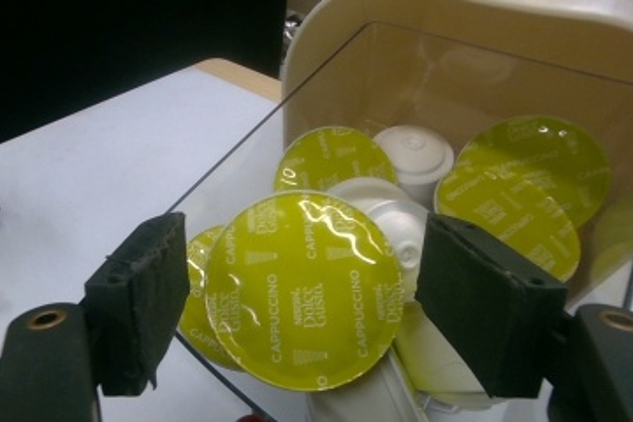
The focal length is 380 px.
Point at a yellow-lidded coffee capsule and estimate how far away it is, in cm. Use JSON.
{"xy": [303, 285], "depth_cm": 10.1}
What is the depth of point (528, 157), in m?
0.15
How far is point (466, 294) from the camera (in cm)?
7.9
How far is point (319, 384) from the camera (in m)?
0.09
